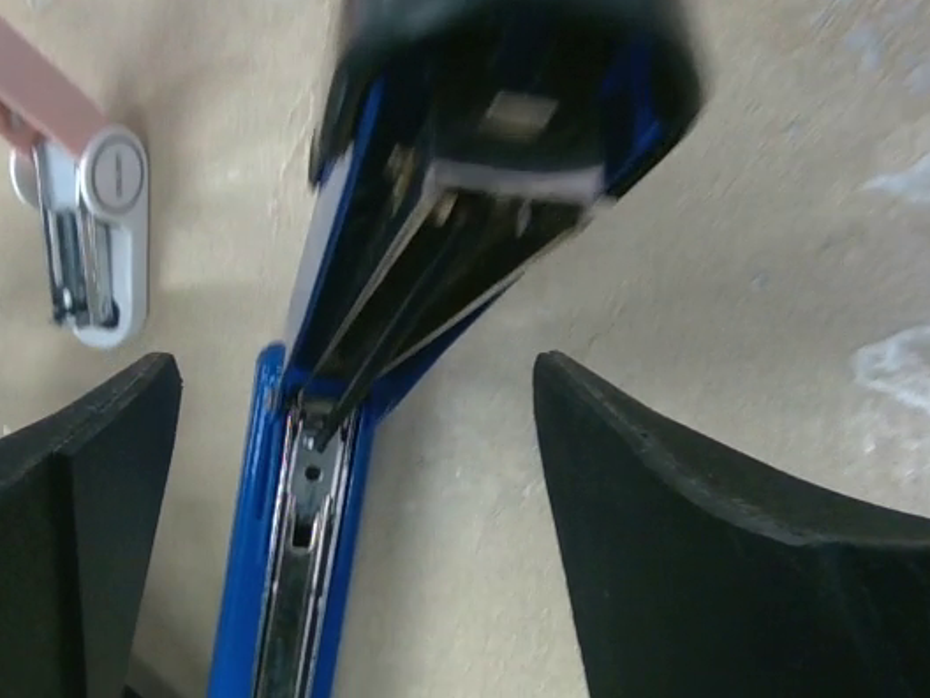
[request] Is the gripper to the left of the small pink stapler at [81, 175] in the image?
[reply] No
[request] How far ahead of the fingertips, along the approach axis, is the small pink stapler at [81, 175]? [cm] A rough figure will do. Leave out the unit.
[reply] 7
